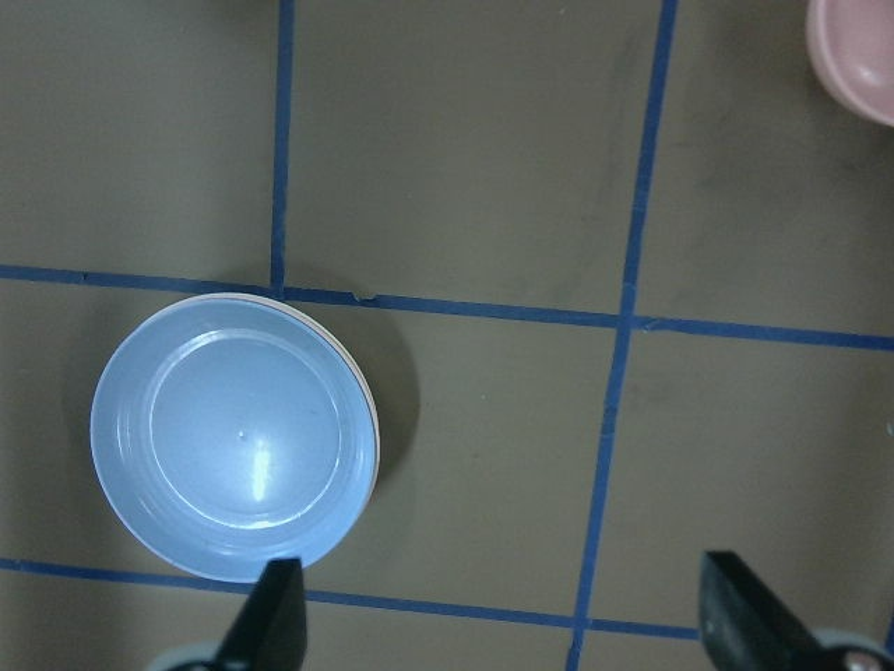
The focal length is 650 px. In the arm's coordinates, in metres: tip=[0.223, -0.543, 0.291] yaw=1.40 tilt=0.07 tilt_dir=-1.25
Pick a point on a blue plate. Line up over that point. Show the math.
Blue plate: at (233, 427)
Spot straight below the gripper: (495, 353)
Gap right in the image ~ -0.196 m
Gap up in the image ~ -0.053 m
Image right, in the arm's axes = (cos(yaw), sin(yaw)) = (cos(1.40), sin(1.40)) = (0.170, 0.985)
Image up, in the arm's axes = (-sin(yaw), cos(yaw)) = (-0.985, 0.170)
Move = gap right * image right + gap up * image up = -0.196 * (0.170, 0.985) + (-0.053) * (-0.985, 0.170) = (0.019, -0.202) m
New position = tip + move = (0.223, -0.543) + (0.019, -0.202) = (0.242, -0.745) m
Distance to move = sqrt(0.019**2 + (-0.202)**2) = 0.203 m
Lined up before the move (within 0.02 m)? 0.203 >= 0.02, so no
